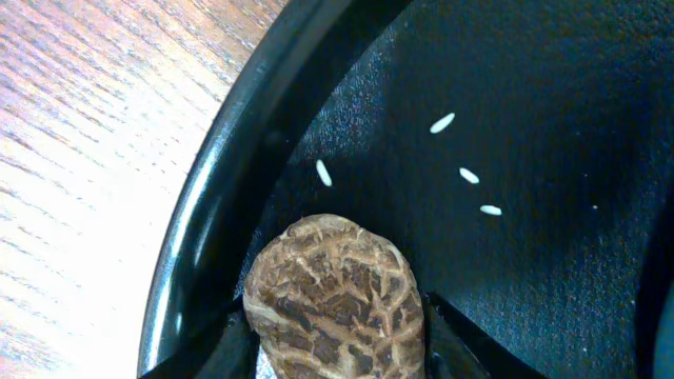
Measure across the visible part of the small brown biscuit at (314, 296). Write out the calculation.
Real size ≈ 4.1 cm
Edge pixels: (243, 296), (419, 296)
Size in the image = 419 − 243 = 176 px
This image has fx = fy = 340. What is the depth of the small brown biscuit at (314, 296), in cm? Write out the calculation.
Distance = focal length × real size ÷ size in the image = 340 × 4.1 ÷ 176 = 7.9 cm
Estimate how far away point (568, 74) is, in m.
0.085
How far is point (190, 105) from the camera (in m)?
0.083
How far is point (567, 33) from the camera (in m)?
0.082
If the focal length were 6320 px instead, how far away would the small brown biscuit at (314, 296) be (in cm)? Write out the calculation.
Distance = focal length × real size ÷ size in the image = 6320 × 4.1 ÷ 176 = 147.2 cm
